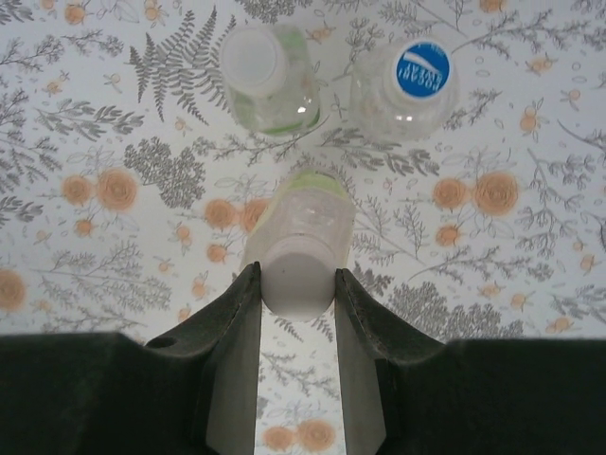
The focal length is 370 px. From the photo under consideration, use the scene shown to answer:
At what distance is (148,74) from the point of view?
0.342 m

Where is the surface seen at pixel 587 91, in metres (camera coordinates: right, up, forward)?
(0.241, 0.114, 0.314)

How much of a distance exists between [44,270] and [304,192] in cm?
35.1

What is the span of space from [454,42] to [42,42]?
375 millimetres

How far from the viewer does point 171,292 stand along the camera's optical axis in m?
0.379

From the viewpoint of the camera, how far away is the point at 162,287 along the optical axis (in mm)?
379

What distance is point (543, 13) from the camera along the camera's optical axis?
0.307 metres

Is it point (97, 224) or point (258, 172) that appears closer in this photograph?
point (258, 172)

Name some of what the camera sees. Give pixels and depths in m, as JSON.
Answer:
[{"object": "pale yellow-green bottle", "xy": [305, 224], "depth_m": 0.170}, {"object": "green bottle", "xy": [274, 89], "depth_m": 0.192}, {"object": "white cap", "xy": [296, 280], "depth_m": 0.142}, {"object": "colourless bottle", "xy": [402, 100], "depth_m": 0.183}, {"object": "blue-topped cap", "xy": [423, 68], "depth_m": 0.172}]

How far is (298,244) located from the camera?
0.143m

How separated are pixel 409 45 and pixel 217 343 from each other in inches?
6.27

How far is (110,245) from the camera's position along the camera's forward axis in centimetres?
37.6

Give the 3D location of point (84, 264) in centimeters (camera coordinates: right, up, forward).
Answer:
(-22.8, -4.0, 38.2)

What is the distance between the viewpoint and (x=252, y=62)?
0.182 meters

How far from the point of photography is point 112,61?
0.343 m

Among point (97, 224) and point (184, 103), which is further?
point (97, 224)

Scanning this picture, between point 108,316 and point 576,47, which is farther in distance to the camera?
point 108,316

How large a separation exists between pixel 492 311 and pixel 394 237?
11.9cm
